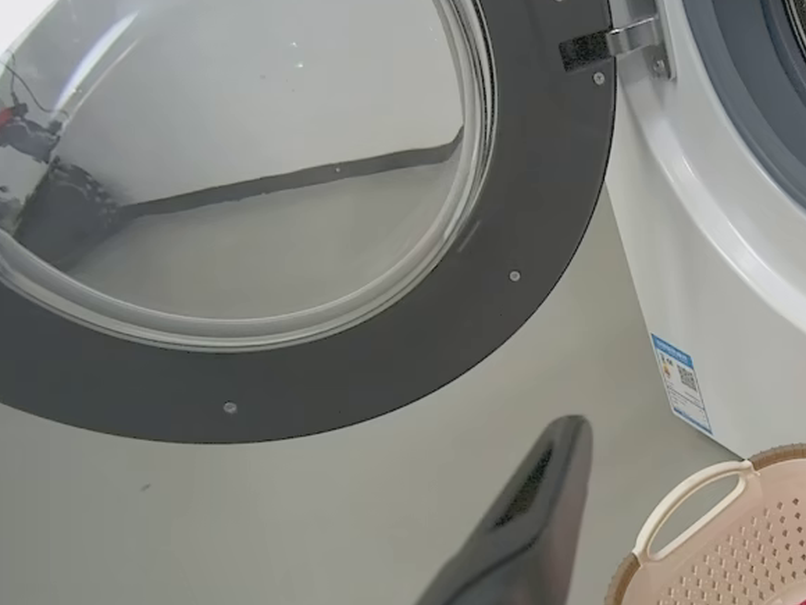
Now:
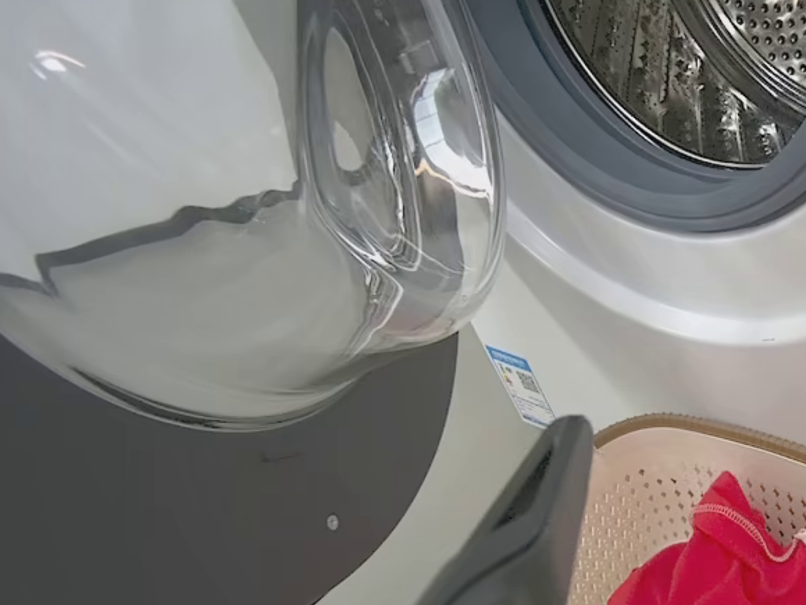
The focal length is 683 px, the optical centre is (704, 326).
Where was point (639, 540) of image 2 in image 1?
[781, 570]
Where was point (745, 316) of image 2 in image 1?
out of view
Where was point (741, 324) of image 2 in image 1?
out of view
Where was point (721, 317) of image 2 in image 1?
out of view
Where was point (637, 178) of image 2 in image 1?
out of view
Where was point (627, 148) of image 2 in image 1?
out of view
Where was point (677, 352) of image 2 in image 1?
out of view
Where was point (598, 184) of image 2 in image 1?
out of view
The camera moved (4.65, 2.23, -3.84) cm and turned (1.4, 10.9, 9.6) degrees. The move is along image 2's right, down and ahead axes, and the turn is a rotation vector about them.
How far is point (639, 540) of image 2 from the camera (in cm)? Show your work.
Match in image 1: (781, 570)
Lens distortion: small
With the camera's turn undone = (781, 570) rotated by (-1.4, -10.9, -9.6) degrees = (692, 581)
Parallax in x = 692 - 639 = 53 px
Pixels from centre = 692 - 704 = -12 px
Depth = (focal length · move right - pixels from centre · move ahead) / parallax = (683 · 4.65 - (-12) · (-3.84)) / 53 = (3175.95 - 46.08) / 53 = 3129.87 / 53 = 59.1 cm
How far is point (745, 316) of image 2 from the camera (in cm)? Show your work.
Match in image 1: out of view, so can't triangulate
Depth by eye ≈ 49.0 cm
